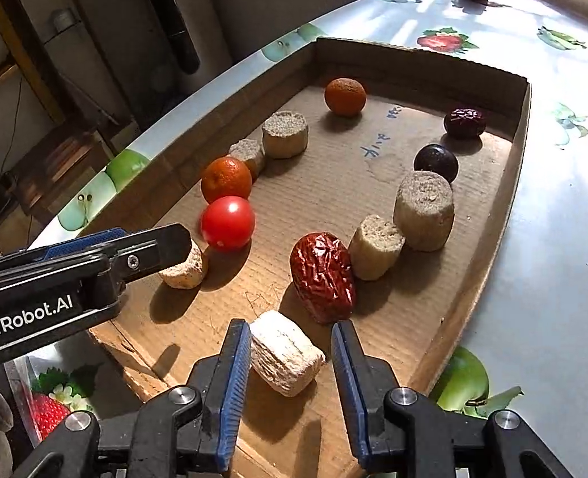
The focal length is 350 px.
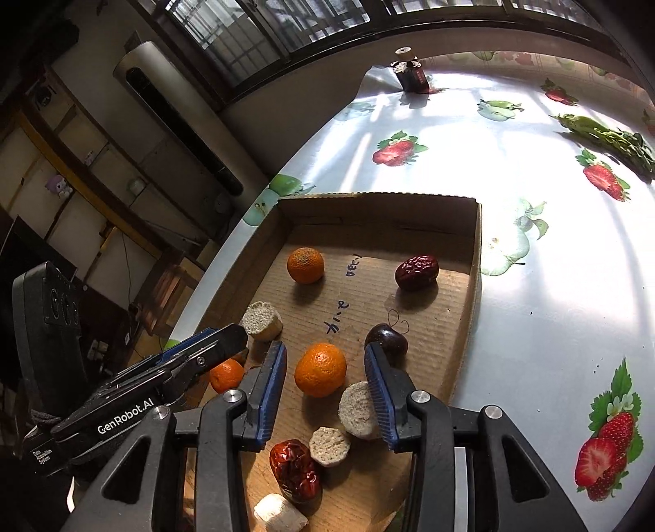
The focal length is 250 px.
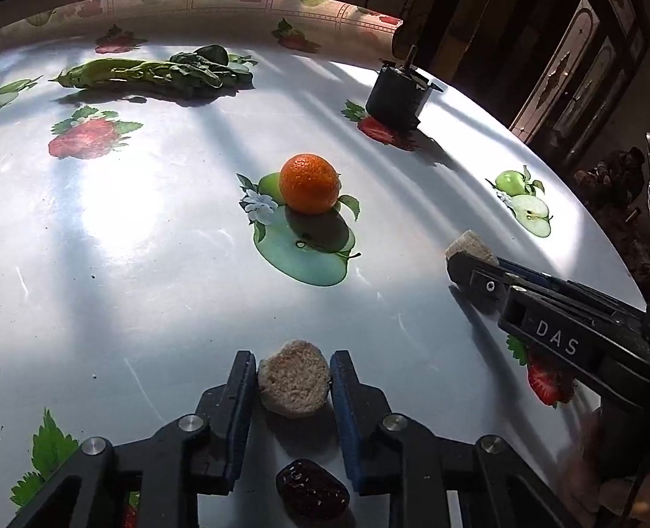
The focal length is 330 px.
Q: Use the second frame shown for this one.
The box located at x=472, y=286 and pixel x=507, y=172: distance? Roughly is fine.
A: Best guess: 0.15 meters.
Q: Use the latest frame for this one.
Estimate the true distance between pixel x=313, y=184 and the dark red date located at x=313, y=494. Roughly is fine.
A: roughly 0.14 meters
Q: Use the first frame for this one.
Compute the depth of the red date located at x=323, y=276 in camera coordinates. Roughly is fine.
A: About 0.15 meters.
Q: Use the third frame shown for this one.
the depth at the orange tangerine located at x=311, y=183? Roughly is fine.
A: Depth: 0.17 meters.
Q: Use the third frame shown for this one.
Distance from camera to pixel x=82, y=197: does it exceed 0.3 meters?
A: No.
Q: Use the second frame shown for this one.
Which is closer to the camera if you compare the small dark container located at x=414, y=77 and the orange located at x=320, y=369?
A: It's the orange.
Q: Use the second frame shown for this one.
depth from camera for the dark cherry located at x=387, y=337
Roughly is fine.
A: Depth: 0.14 meters.
